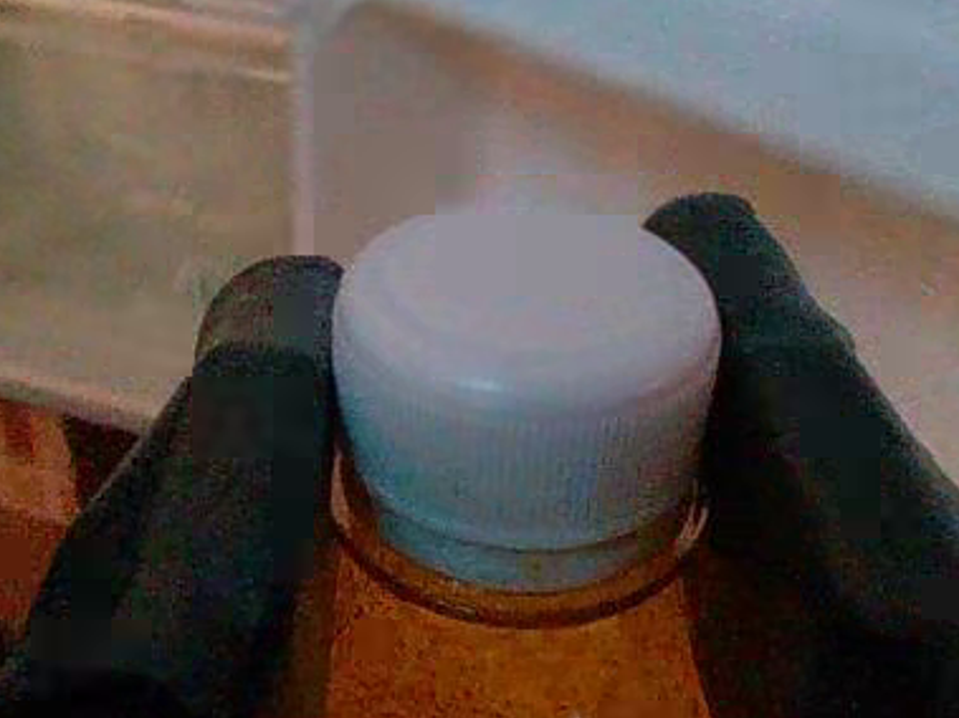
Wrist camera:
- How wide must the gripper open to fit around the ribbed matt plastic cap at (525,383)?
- Approx. 1.0 inches.
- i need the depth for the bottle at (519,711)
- Approx. 3.2 inches.
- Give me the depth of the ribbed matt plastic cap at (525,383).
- Approx. 2.6 inches.
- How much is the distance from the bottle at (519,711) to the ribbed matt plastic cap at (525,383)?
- Approx. 1.2 inches.
